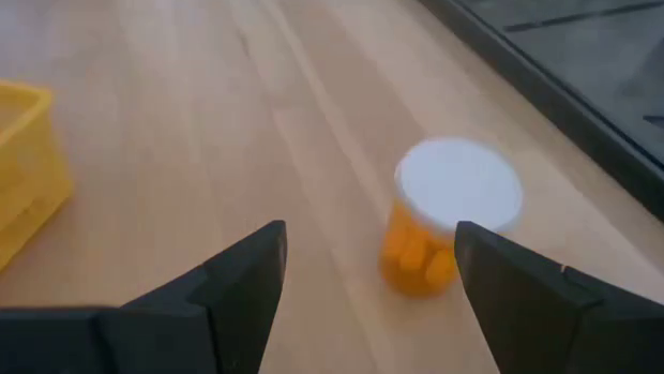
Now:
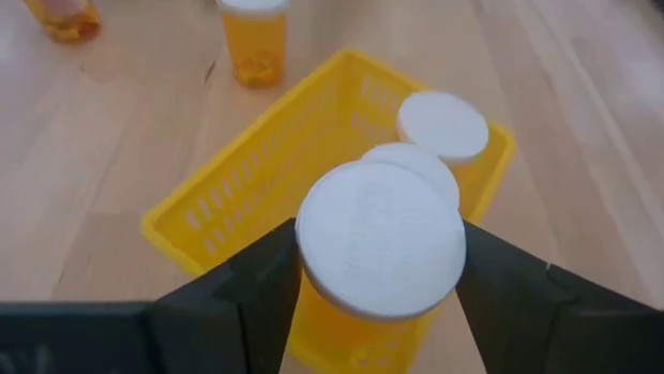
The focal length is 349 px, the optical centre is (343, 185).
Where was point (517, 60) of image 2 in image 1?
[210, 33]
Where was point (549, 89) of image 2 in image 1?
[243, 52]
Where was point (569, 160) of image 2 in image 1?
[251, 116]
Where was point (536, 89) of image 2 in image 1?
[226, 56]
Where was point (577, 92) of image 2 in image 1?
[276, 48]
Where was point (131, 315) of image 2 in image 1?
on the gripper
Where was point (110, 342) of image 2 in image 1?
on the gripper
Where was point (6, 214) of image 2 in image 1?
out of view
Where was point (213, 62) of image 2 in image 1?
out of view
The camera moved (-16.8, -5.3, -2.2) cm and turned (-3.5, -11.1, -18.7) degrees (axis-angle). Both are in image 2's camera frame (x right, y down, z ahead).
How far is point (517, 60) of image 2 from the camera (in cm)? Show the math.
Match in image 1: (210, 33)
Lens distortion: small
With the camera's turn undone = (210, 33) rotated by (3.5, 11.1, 18.7) degrees = (336, -10)
Parallax in x = 336 - 517 = -181 px
Pixels from centre = 336 - 343 = -7 px
Depth = (focal length * move right - pixels from centre * move ahead) / parallax = (349 * (-16.8) - (-7) * (-2.2)) / (-181) = (-5863.2 - 15.4) / (-181) = -5878.6 / (-181) = 32.5 cm
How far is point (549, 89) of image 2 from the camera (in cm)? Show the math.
Match in image 1: (243, 52)
Lens distortion: small
With the camera's turn undone = (243, 52) rotated by (3.5, 11.1, 18.7) degrees = (361, 16)
Parallax in x = 361 - 549 = -188 px
Pixels from centre = 361 - 343 = 18 px
Depth = (focal length * move right - pixels from centre * move ahead) / parallax = (349 * (-16.8) - 18 * (-2.2)) / (-188) = (-5863.2 - (-39.6)) / (-188) = -5823.6 / (-188) = 31.0 cm
